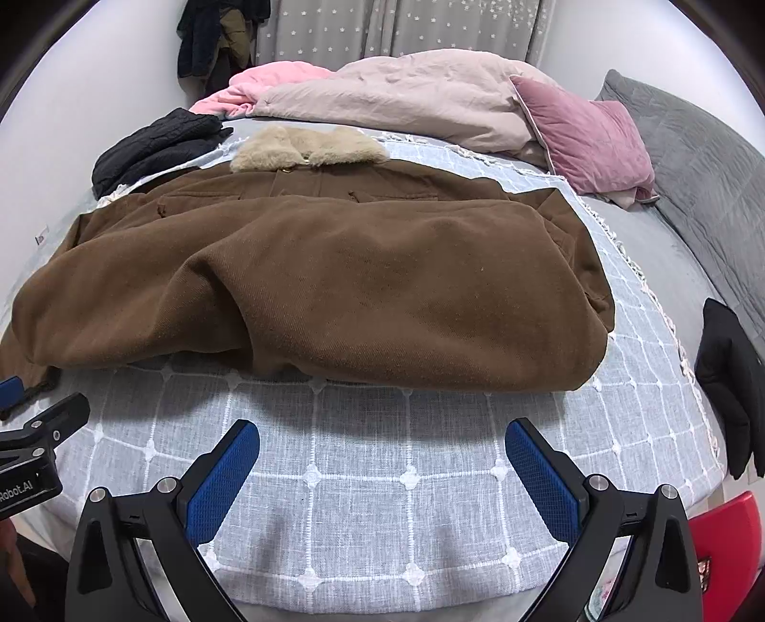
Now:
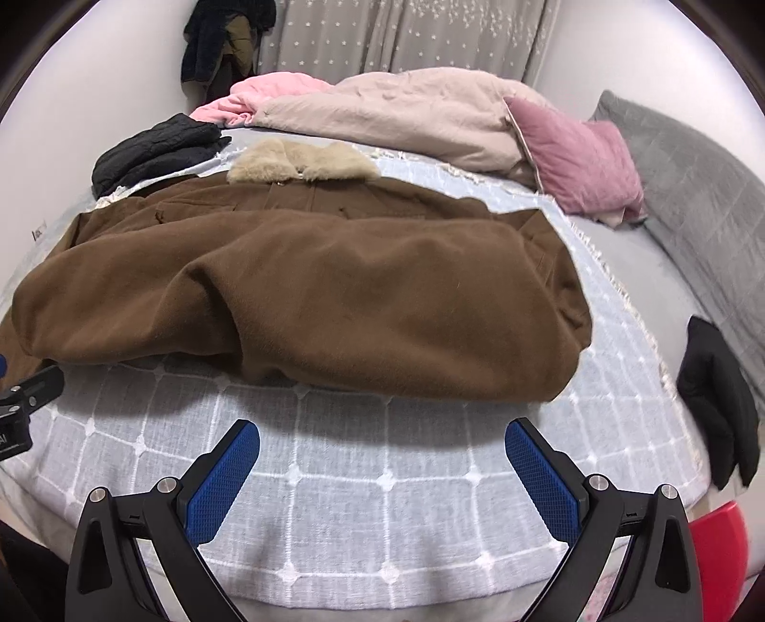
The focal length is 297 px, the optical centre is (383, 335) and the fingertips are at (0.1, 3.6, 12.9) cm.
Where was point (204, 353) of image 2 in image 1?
[212, 350]
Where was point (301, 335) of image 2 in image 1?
[315, 327]
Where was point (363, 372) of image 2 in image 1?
[383, 364]
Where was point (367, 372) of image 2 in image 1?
[388, 364]
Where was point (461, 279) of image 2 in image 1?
[484, 262]
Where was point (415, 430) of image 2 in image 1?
[438, 424]
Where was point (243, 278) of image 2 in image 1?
[250, 269]
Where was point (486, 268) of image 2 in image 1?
[511, 248]
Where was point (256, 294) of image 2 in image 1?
[265, 285]
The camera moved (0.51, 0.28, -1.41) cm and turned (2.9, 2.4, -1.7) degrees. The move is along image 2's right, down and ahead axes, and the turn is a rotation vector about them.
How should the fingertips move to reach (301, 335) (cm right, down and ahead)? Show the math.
Match in image 1: (315, 327)
Lens distortion: small
With the camera's turn undone = (315, 327) rotated by (-2.9, -2.4, 1.7) degrees = (302, 340)
Disparity in y = 340 − 335 = 5 px, too small to triangulate
Depth by eye ≈ 17.7 cm
Right of the camera = (x − centre x) × depth ÷ focal length = (301 − 383) × 17.7 ÷ 297 = -4.9 cm
Down from the camera = (y − centre y) × depth ÷ focal length = (335 − 335) × 17.7 ÷ 297 = 0.0 cm
Offset = (right, down, depth) − fingertips = (-4.9, 0.0, 17.7) − (0.1, 3.6, 12.9) = (-5.0, -3.6, 4.8) cm
Between the fingers? no
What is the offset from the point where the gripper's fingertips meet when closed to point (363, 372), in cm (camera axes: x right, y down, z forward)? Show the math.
Match in image 1: (383, 364)
Lens distortion: small
With the camera's turn undone = (383, 364) rotated by (-2.9, -2.4, 1.7) degrees = (369, 379)
Disparity in y = 379 − 372 = 7 px, too small to triangulate
Depth by eye ≈ 18.1 cm
Right of the camera = (x − centre x) × depth ÷ focal length = (363 − 383) × 18.1 ÷ 297 = -1.2 cm
Down from the camera = (y − centre y) × depth ÷ focal length = (372 − 335) × 18.1 ÷ 297 = 2.3 cm
Offset = (right, down, depth) − fingertips = (-1.2, 2.3, 18.1) − (0.1, 3.6, 12.9) = (-1.3, -1.3, 5.2) cm
Between the fingers? no
